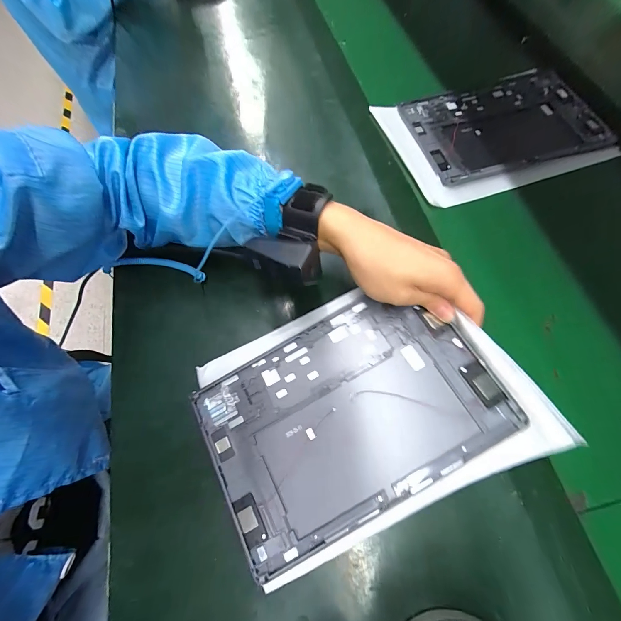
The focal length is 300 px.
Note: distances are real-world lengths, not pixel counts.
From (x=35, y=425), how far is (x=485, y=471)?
1.259 feet

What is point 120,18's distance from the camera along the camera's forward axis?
0.613m

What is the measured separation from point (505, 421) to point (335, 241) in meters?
0.205

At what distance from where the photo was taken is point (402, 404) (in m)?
0.266

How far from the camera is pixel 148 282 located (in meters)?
0.367

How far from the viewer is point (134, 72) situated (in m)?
0.714

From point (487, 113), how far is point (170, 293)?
51.7cm

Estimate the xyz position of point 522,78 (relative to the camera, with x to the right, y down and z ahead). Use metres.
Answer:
(0.338, -0.369, 0.482)

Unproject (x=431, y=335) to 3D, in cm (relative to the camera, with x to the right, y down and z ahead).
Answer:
(11.5, 2.4, 28.6)

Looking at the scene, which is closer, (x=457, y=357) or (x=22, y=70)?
(x=457, y=357)

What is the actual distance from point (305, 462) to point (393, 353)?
5.03 inches

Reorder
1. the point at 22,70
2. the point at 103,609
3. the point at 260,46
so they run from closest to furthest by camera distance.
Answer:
the point at 103,609 < the point at 260,46 < the point at 22,70

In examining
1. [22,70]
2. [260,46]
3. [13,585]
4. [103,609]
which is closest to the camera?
[13,585]

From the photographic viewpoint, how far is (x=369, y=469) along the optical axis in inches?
10.23

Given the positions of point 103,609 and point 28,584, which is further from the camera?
point 103,609

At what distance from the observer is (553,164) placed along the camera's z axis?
40.4cm

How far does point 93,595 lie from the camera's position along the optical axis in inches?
14.92

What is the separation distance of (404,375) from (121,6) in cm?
86.8

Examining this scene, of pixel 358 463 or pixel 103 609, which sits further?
pixel 103 609

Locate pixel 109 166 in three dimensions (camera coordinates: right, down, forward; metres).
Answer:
(-0.178, -0.128, 0.269)

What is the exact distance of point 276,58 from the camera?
1.896 feet

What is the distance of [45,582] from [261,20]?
82.3 centimetres

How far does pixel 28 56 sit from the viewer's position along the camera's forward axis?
2.477 feet
